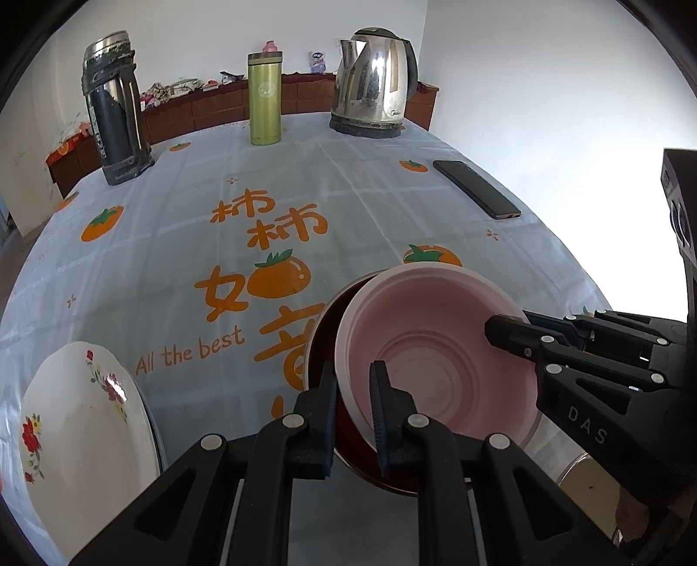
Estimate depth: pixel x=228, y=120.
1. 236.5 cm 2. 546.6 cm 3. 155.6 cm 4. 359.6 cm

3

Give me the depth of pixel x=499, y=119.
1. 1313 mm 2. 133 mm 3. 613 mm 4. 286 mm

1

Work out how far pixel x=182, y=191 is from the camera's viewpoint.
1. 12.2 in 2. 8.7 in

1

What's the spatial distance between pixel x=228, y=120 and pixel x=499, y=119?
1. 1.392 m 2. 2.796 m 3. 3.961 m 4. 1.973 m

4

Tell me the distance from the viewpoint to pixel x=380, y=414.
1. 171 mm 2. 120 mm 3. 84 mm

3

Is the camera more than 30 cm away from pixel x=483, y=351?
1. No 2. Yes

1

